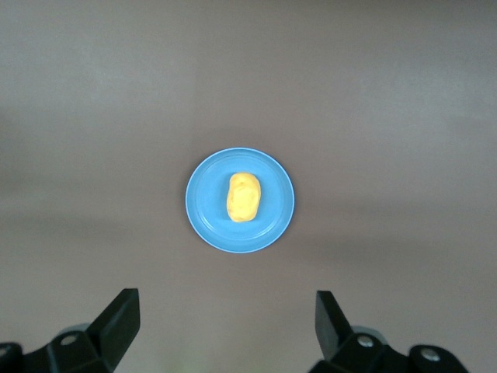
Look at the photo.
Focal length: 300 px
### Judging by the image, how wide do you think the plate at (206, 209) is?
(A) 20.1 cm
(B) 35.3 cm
(A) 20.1 cm

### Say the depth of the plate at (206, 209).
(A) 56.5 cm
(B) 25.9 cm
(A) 56.5 cm

